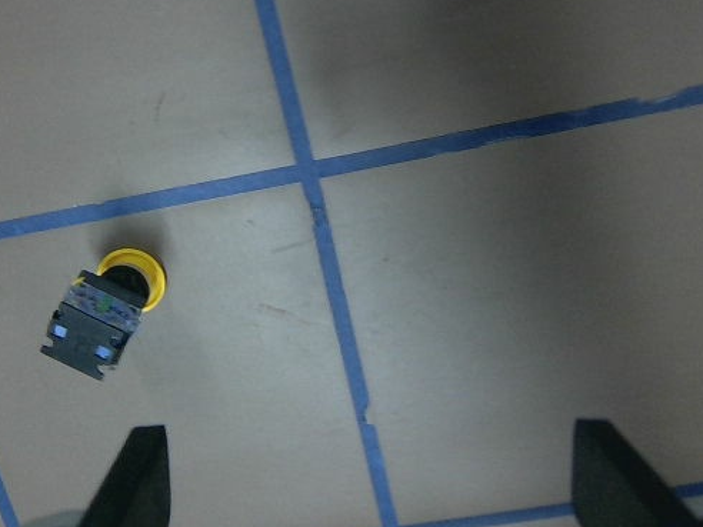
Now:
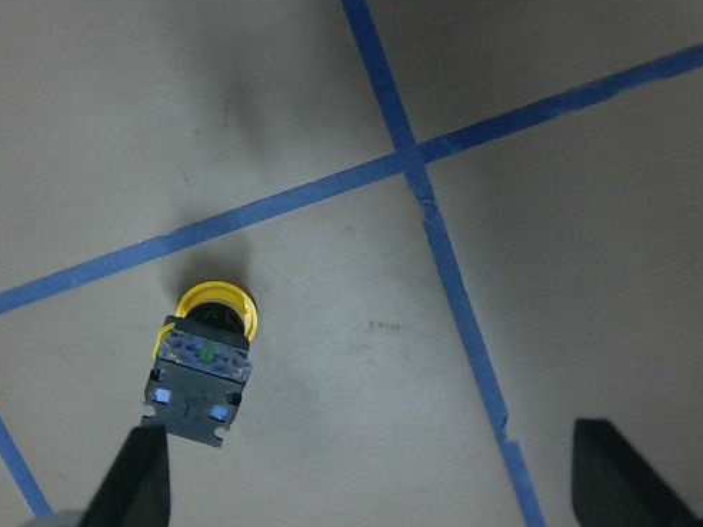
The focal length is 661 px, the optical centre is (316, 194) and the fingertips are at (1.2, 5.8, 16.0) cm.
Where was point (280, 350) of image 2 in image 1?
[182, 316]
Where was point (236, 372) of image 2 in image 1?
[123, 323]
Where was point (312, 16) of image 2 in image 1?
[237, 42]
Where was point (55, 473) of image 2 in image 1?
out of view
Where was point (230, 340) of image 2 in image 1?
[128, 298]
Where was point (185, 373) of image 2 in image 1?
[80, 317]
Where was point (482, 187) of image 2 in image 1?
[365, 205]
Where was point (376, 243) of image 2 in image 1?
[272, 238]
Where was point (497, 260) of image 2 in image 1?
[373, 269]
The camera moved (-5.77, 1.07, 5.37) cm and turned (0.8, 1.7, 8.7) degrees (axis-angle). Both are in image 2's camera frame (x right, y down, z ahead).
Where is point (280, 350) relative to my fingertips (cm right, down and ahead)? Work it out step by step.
Same point in image 1: (182, 316)
Lens distortion: small
Without the rotation = (182, 316) rotated by (-0.8, -1.7, -8.7) degrees = (182, 347)
Parallax in x = 182 - 280 = -98 px
Pixels from centre = 182 - 316 = -134 px
Depth = (focal length * move right - pixels from centre * move ahead) / parallax = (661 * (-5.77) - (-134) * 5.37) / (-98) = (-3813.97 - (-719.58)) / (-98) = -3094.39 / (-98) = 31.6 cm
Right of the camera = (x - centre x) * depth / focal length = (280 - 316) * 31.6 / 661 = -1.7 cm
Down from the camera = (y - centre y) * depth / focal length = (350 - 194) * 31.6 / 661 = 7.5 cm
Offset = (right, down, depth) - fingertips = (-1.7, 7.5, 31.6) - (1.2, 5.8, 16.0) = (-2.9, 1.7, 15.6) cm
Between the fingers? no
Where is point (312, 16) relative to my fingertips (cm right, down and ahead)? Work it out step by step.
Same point in image 1: (237, 42)
Lens distortion: small
Without the rotation = (237, 42) rotated by (-0.8, -1.7, -8.7) degrees = (196, 66)
Parallax in x = 196 - 312 = -116 px
Pixels from centre = 196 - 316 = -120 px
Depth = (focal length * move right - pixels from centre * move ahead) / parallax = (661 * (-5.77) - (-120) * 5.37) / (-116) = (-3813.97 - (-644.4)) / (-116) = -3169.57 / (-116) = 27.3 cm
Right of the camera = (x - centre x) * depth / focal length = (312 - 316) * 27.3 / 661 = -0.2 cm
Down from the camera = (y - centre y) * depth / focal length = (16 - 194) * 27.3 / 661 = -7.4 cm
Offset = (right, down, depth) - fingertips = (-0.2, -7.4, 27.3) - (1.2, 5.8, 16.0) = (-1.4, -13.2, 11.3) cm
Between the fingers? no
